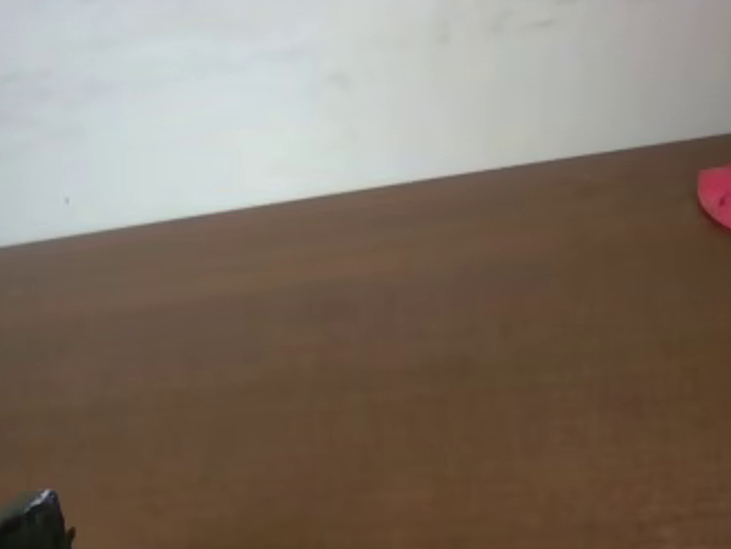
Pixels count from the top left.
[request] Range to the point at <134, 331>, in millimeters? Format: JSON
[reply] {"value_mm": 501}
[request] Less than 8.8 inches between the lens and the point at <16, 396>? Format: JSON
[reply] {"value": false}
